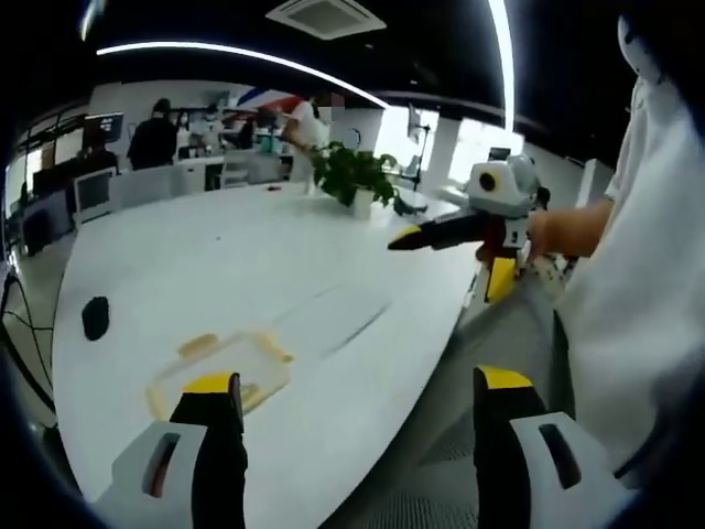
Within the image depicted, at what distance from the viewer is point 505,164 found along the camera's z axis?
228 mm

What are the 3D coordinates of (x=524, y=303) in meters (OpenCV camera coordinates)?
(0.258, 0.059, 0.293)

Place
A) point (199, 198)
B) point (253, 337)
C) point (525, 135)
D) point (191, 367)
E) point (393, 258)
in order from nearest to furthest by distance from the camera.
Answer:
point (191, 367) → point (253, 337) → point (393, 258) → point (199, 198) → point (525, 135)

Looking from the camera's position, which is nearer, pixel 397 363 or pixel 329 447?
pixel 329 447

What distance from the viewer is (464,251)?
0.818 meters

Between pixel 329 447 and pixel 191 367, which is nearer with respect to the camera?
pixel 329 447

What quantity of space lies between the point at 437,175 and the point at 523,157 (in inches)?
213.27

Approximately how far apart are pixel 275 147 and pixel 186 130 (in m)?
1.861

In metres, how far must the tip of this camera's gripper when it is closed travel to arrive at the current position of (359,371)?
0.197

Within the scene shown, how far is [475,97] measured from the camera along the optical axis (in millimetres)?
3580

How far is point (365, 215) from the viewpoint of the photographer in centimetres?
92.1

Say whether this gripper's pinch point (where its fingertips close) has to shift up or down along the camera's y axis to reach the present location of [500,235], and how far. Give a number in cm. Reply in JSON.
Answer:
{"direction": "up", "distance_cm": 8.9}

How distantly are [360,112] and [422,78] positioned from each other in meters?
2.120

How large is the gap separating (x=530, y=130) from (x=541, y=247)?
5.824m

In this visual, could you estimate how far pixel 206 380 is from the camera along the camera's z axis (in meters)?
0.079

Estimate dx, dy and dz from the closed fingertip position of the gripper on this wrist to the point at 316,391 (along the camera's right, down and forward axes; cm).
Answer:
(-4.9, 10.5, 13.1)

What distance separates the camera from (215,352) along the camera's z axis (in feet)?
0.868

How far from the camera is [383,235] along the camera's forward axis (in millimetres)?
795

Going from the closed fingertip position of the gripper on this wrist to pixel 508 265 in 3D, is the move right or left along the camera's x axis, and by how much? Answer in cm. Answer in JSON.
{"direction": "right", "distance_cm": 15.3}

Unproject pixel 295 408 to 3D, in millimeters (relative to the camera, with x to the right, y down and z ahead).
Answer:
(-73, 166, 229)

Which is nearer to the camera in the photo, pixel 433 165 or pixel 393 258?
pixel 393 258

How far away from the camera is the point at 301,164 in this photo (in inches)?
63.59

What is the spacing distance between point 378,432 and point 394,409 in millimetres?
41

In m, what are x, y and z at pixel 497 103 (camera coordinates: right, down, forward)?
(2.888, -3.370, 3.341)

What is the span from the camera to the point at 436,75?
3384mm

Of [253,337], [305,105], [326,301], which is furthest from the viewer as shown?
[305,105]

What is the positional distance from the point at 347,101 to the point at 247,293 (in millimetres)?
6624
